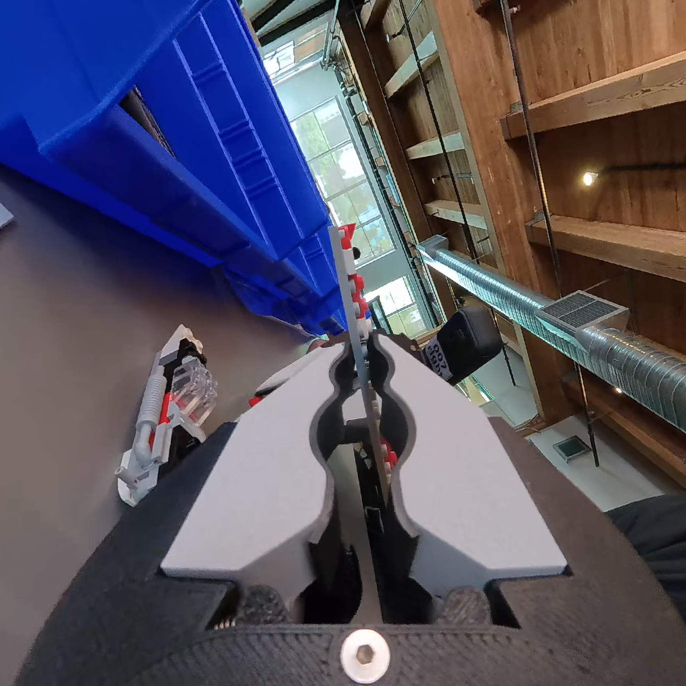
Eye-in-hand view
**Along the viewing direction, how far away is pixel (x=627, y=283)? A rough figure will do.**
About 402 centimeters.

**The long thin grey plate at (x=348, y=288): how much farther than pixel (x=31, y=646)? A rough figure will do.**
The long thin grey plate at (x=348, y=288) sits 5 centimeters further back.

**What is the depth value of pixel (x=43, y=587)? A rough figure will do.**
10 centimeters from the camera.

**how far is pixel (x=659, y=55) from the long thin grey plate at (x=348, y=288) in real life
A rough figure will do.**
I get 401 centimeters.

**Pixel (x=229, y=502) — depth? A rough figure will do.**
Roughly 7 centimeters.

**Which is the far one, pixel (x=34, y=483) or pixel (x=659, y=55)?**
Pixel (x=659, y=55) is further away.

